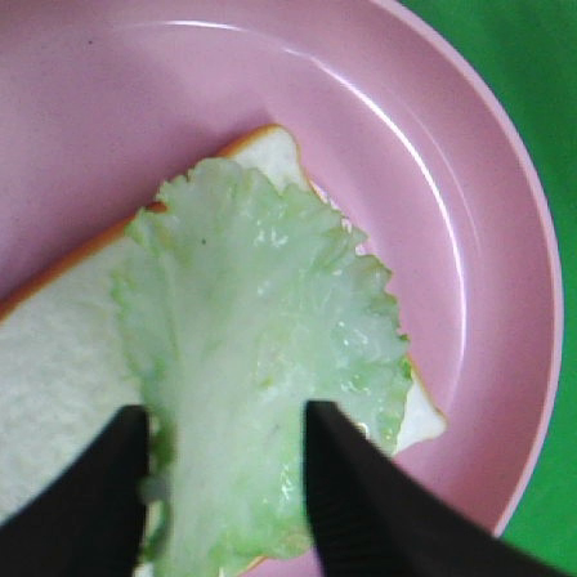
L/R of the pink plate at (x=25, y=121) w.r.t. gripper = left
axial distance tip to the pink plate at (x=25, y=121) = 0.071 metres
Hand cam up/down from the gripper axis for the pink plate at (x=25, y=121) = up
